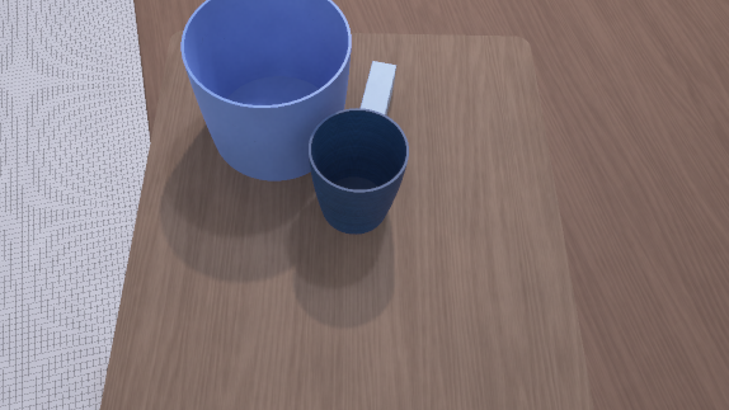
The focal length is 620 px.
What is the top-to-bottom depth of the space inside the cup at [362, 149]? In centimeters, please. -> 9.0
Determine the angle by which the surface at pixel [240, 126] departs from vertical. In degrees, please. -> 2
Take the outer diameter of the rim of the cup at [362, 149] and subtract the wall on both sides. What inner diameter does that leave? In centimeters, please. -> 7.5
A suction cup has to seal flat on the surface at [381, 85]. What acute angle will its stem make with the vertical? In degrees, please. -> 0
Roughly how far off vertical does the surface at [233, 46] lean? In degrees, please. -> 3
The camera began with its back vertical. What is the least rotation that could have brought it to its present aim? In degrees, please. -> 61
